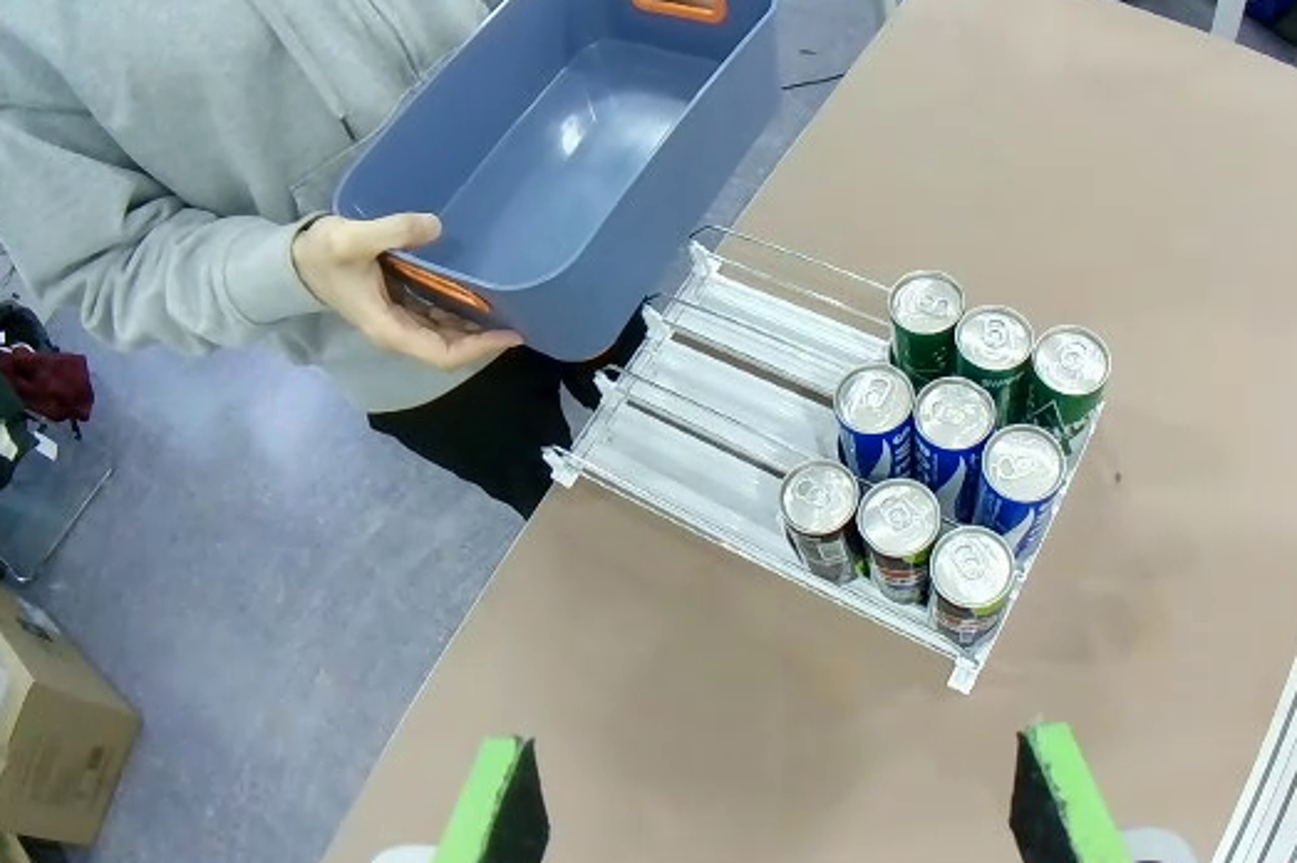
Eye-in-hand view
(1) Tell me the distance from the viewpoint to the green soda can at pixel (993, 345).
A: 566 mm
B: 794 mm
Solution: A
